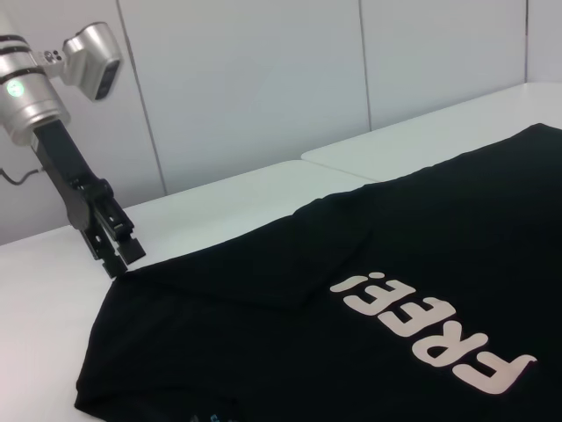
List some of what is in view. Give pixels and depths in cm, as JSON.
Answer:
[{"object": "pale panelled wall", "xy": [264, 79], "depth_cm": 89.6}, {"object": "black shirt", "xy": [290, 326], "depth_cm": 41.5}]

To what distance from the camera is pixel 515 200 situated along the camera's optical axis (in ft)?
1.911

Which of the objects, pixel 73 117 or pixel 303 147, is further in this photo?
pixel 303 147

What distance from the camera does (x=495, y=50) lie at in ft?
3.580

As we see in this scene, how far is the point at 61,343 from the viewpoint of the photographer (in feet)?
1.489

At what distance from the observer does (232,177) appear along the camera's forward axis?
0.847m

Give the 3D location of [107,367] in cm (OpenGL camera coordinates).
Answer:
(-13.0, -11.3, -39.1)

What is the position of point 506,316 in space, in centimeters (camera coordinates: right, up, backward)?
(15.8, -7.5, -38.7)

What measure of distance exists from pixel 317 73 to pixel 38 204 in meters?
0.501

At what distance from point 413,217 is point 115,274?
315mm

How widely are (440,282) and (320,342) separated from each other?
0.123 meters

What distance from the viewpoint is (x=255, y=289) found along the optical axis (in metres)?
0.477

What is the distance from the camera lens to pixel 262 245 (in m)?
0.562

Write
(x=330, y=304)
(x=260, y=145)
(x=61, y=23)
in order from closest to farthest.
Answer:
(x=330, y=304) → (x=61, y=23) → (x=260, y=145)

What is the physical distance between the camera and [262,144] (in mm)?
928

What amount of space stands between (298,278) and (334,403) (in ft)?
0.565

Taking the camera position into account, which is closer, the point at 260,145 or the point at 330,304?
the point at 330,304

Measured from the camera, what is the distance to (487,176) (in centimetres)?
66.5
